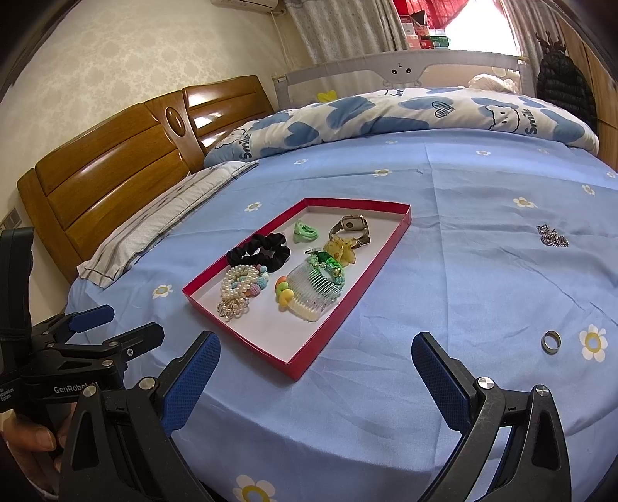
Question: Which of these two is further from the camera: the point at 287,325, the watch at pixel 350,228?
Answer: It's the watch at pixel 350,228.

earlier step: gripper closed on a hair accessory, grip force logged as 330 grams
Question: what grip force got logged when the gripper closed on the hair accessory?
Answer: 330 grams

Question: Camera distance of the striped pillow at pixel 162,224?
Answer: Roughly 23.8 inches from the viewpoint.

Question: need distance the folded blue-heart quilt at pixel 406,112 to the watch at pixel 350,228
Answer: approx 27.5 inches

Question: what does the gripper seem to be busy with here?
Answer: it looks like it's tidying small accessories on the bed, probably by putting them into the box.

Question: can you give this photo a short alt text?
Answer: a gripper reaches over a bed where a shallow box of hair accessories and jewelry sits on a blue floral sheet.

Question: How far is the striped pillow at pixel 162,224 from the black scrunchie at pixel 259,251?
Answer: Roughly 19.0 inches.

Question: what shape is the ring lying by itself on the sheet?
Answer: round, with an open middle

